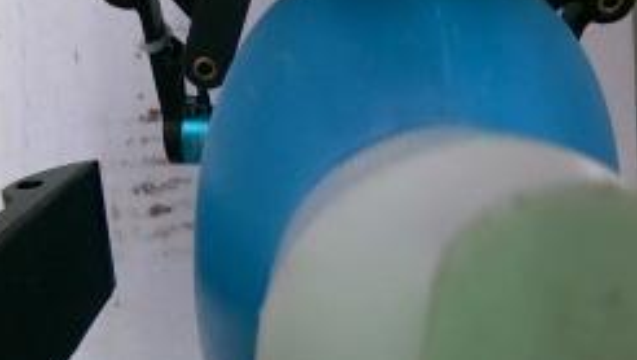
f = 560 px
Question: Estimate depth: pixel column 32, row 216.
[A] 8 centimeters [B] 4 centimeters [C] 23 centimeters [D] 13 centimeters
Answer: [A] 8 centimeters

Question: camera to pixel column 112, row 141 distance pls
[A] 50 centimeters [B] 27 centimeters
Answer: [B] 27 centimeters

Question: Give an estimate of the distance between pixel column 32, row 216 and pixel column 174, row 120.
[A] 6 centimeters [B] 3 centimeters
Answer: [A] 6 centimeters

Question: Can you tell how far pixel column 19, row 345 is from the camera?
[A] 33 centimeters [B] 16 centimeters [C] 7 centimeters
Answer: [C] 7 centimeters

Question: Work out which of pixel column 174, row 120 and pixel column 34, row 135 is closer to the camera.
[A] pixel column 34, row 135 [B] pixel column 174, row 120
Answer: [B] pixel column 174, row 120

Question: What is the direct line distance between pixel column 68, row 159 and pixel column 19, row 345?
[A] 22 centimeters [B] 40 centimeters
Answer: [A] 22 centimeters

